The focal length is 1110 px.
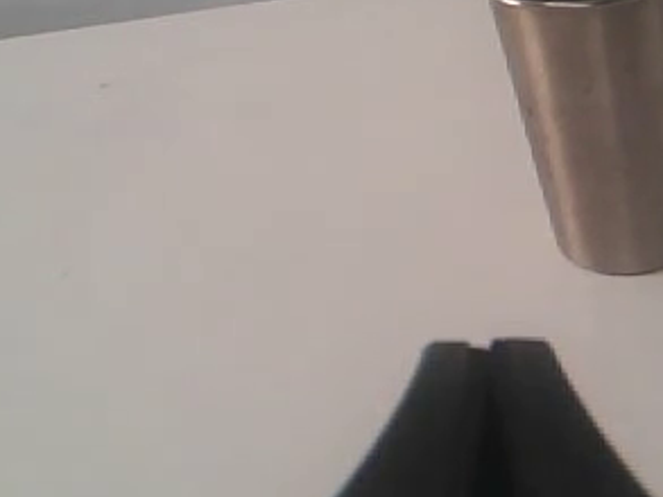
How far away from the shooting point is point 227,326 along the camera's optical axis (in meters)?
0.472

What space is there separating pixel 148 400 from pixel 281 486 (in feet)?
0.254

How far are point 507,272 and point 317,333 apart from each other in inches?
3.17

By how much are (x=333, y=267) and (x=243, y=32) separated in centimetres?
28.1

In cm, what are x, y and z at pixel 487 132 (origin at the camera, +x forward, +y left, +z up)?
(55.0, -7.7, 5.8)

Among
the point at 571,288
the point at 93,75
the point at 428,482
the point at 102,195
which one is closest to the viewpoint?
the point at 428,482

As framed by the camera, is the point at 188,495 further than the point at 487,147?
No

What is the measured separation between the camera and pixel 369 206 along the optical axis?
1.704 ft

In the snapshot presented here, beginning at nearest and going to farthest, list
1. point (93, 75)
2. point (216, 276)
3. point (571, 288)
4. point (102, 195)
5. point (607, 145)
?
1. point (607, 145)
2. point (571, 288)
3. point (216, 276)
4. point (102, 195)
5. point (93, 75)

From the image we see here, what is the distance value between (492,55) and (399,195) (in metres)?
0.140

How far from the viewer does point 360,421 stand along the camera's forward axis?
409mm

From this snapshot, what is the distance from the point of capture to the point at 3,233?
57.4 centimetres

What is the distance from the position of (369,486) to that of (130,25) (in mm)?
718

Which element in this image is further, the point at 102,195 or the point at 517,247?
the point at 102,195

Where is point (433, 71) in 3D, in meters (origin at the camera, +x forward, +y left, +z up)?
(0.619, -0.056, 0.099)

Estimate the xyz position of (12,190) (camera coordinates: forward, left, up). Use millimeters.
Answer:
(610, 165, 32)

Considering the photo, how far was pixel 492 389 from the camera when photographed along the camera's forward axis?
10.3cm

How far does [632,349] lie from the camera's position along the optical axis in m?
0.404

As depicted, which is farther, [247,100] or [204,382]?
[247,100]

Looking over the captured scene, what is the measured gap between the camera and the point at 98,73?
0.713m

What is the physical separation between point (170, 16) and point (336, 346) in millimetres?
397

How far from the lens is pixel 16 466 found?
43.4 centimetres

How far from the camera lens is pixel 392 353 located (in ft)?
1.422
